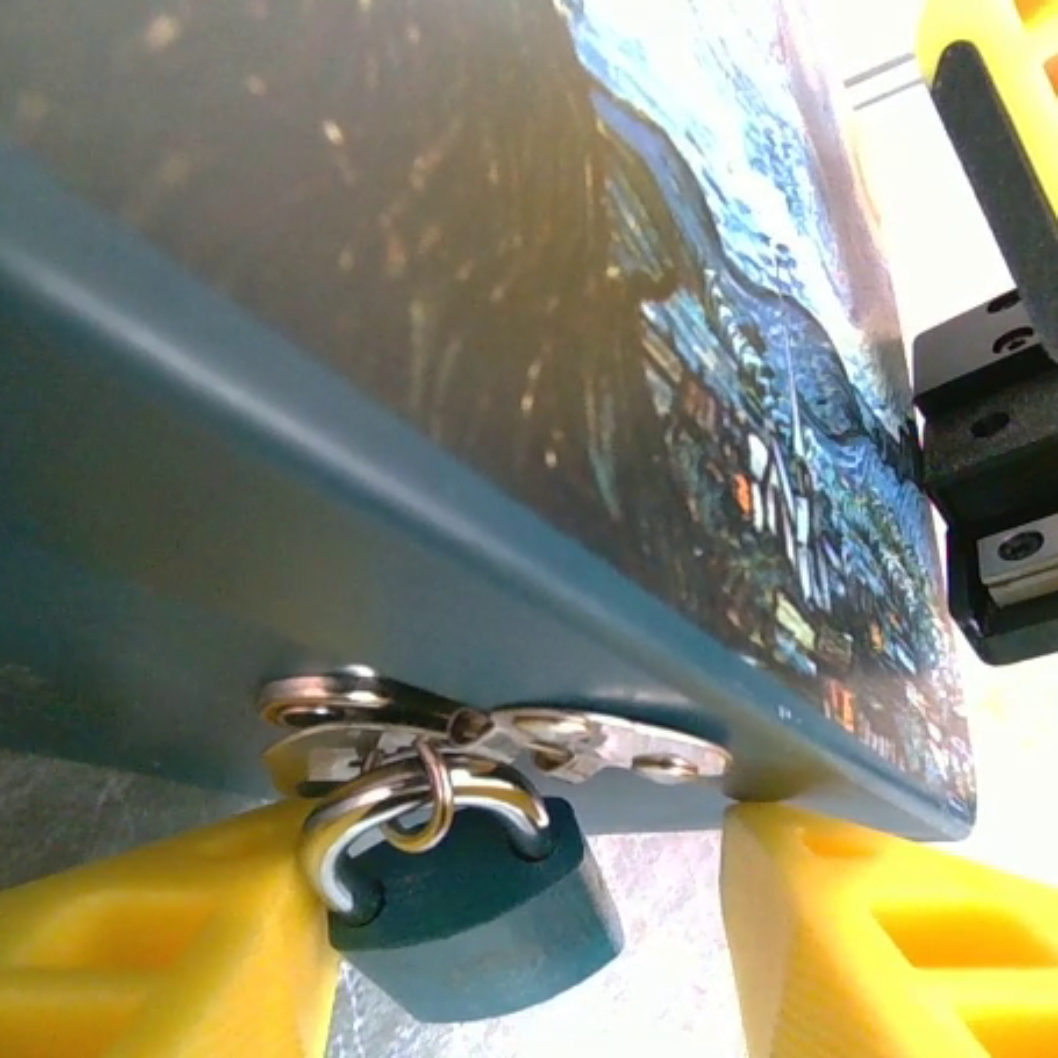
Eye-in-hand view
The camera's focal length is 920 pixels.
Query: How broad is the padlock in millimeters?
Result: 25 mm
